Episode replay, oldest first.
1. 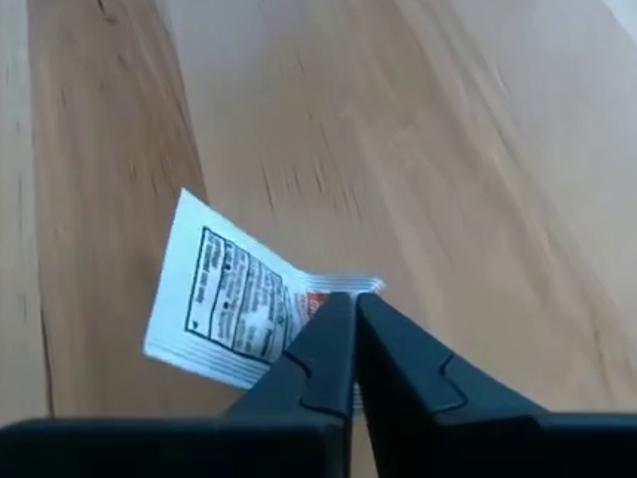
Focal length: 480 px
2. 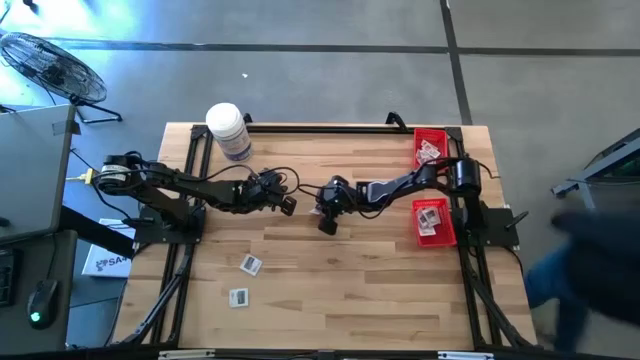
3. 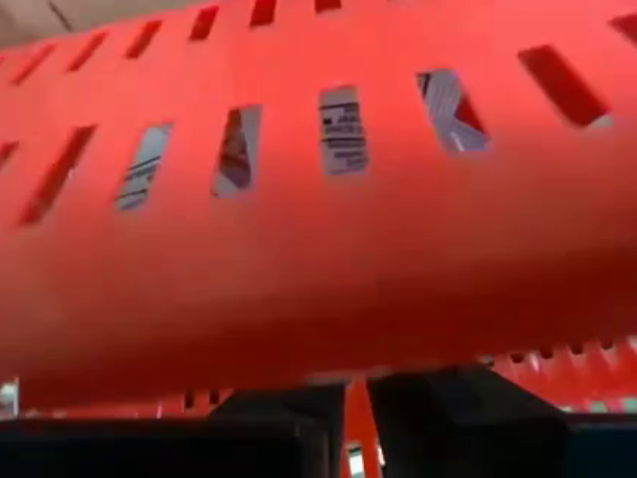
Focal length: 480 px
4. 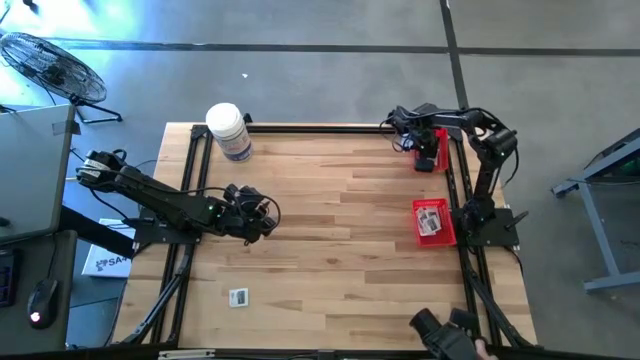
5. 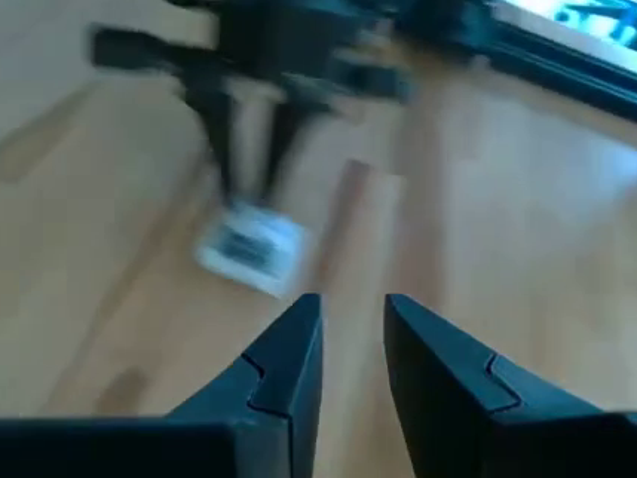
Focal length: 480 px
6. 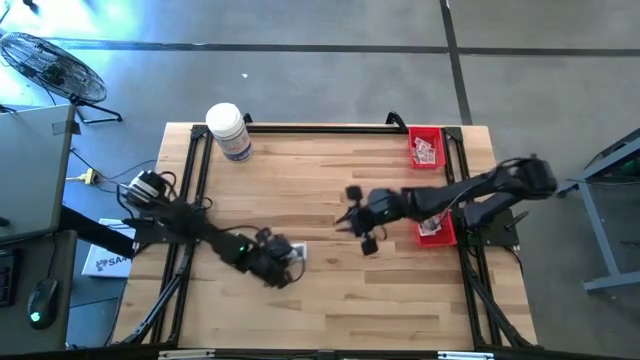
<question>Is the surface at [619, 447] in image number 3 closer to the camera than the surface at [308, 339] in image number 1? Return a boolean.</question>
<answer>True</answer>
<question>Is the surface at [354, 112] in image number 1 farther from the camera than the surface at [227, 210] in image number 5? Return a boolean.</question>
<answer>False</answer>
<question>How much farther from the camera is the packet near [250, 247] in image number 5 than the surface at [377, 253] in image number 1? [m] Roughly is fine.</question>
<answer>0.18</answer>
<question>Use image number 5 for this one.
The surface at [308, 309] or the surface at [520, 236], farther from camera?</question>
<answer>surface at [520, 236]</answer>
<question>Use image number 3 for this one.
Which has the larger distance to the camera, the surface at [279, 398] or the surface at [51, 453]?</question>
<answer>surface at [279, 398]</answer>
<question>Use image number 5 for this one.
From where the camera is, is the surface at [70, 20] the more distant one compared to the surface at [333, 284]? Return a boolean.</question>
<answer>True</answer>
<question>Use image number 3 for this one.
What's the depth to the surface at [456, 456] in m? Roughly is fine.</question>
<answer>0.06</answer>
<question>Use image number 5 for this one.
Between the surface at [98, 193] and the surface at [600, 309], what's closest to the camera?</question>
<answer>surface at [98, 193]</answer>
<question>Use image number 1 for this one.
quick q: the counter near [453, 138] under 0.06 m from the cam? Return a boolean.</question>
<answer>False</answer>
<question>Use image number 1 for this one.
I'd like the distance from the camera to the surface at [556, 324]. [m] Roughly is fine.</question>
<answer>0.11</answer>
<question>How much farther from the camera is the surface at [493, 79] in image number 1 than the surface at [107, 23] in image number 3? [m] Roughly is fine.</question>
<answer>0.06</answer>
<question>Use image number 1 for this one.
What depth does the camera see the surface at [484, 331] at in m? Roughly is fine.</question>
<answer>0.11</answer>
